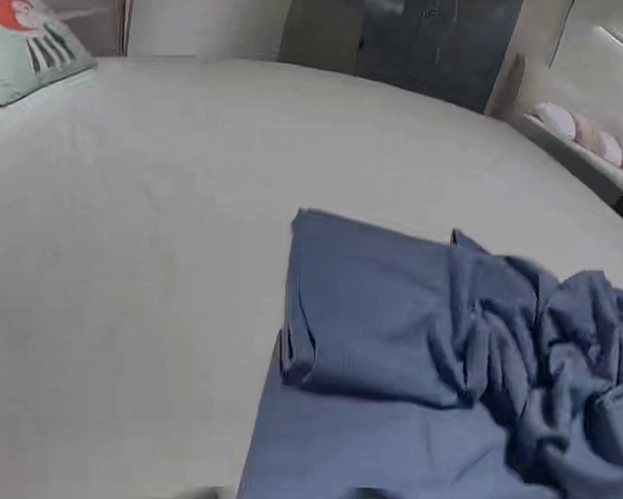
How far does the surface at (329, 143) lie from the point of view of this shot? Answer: ~20.0 inches
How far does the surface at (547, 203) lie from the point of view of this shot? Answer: ~22.7 inches
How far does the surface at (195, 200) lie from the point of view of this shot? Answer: ~12.4 inches
